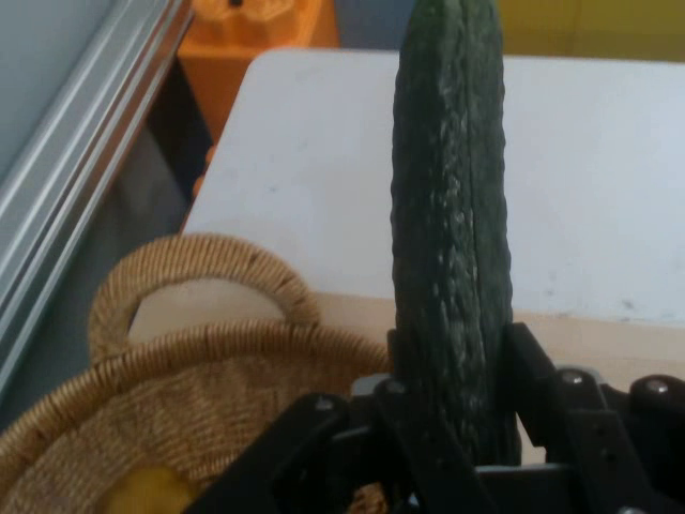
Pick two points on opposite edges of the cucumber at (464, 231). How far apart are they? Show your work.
Physical span: about 3.1 cm
Edge pixels: (392, 235), (507, 230)
Apparent span = sqrt((507 - 392)^2 + (235 - 230)^2) = 115 px
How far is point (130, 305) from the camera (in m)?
0.297
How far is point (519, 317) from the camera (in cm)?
38.3
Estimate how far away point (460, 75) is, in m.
0.165
